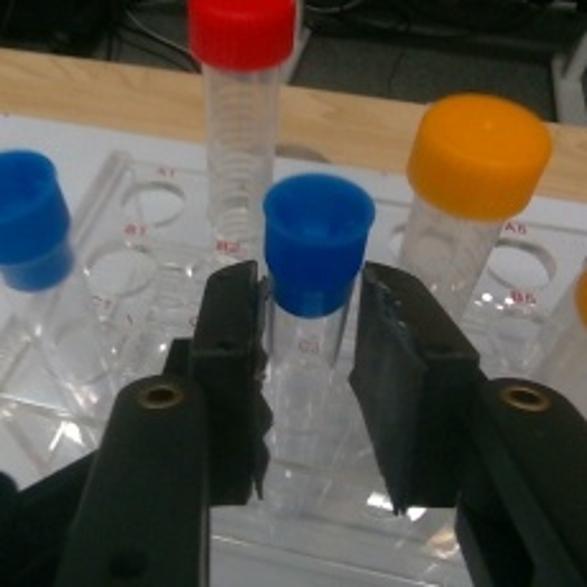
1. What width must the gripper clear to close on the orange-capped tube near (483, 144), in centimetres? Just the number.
1.8
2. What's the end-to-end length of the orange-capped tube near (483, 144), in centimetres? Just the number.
3.3
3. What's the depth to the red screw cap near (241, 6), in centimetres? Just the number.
10.3
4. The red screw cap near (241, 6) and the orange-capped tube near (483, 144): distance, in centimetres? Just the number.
5.1
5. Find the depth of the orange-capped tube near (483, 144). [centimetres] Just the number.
8.5
